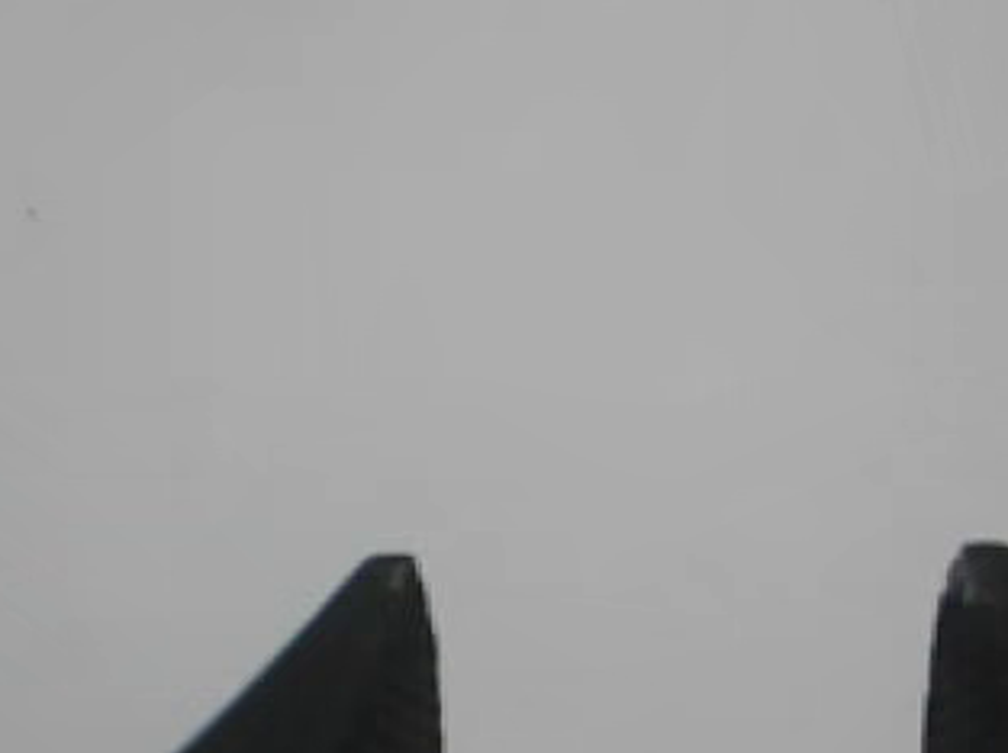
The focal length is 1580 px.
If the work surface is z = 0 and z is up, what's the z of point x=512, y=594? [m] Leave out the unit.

0.000

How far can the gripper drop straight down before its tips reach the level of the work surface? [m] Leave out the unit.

0.220

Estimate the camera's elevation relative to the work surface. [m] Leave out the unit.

0.332

